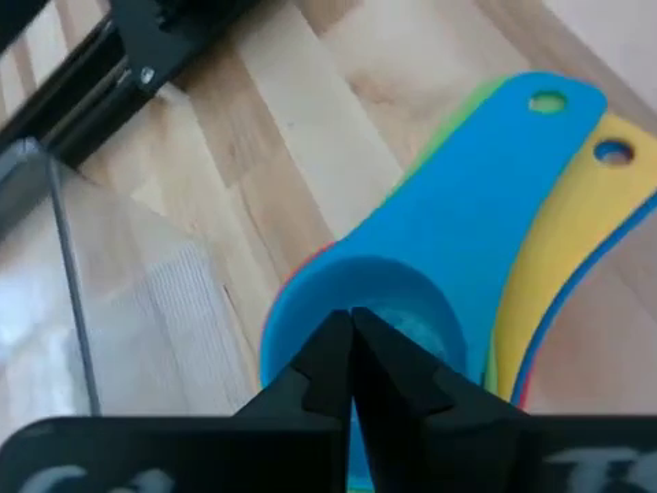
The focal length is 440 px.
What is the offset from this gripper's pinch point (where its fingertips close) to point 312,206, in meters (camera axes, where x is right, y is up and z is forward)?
(-0.013, 0.041, 0.116)

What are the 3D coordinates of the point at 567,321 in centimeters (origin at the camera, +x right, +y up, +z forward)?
(8.8, -2.8, 16.7)

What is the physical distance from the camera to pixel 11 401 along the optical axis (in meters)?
0.295

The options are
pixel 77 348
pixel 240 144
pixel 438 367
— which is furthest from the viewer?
pixel 77 348

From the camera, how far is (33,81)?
0.374m

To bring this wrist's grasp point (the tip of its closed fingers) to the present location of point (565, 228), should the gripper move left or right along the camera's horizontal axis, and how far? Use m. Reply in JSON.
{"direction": "right", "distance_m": 0.065}

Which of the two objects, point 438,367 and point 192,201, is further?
point 192,201

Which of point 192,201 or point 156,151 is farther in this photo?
point 156,151

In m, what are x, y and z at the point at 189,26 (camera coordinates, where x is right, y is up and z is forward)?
(-0.084, 0.132, 0.262)

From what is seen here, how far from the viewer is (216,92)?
0.272 m

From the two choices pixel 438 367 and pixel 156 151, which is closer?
pixel 438 367

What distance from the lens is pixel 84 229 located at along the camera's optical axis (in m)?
0.301

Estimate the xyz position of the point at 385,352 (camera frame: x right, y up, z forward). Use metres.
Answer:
(0.010, -0.019, 0.079)

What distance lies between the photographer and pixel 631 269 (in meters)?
0.162

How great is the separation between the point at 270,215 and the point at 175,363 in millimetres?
98

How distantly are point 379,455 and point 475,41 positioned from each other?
0.192 m

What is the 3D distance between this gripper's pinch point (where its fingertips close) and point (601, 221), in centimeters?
8.2

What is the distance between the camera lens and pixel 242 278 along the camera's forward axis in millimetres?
234

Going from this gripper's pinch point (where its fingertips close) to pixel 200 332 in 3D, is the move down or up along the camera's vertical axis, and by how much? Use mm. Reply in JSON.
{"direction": "down", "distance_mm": 26}

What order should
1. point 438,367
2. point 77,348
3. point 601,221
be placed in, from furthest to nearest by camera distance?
point 77,348, point 601,221, point 438,367

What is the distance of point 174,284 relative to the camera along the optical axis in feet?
0.834

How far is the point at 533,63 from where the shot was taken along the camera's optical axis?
0.633 ft

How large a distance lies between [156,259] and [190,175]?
0.180ft

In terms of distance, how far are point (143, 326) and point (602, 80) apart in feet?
0.848

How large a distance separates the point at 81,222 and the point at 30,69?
7.30 inches

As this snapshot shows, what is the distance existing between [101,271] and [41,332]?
68 millimetres

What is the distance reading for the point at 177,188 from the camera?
0.270 m
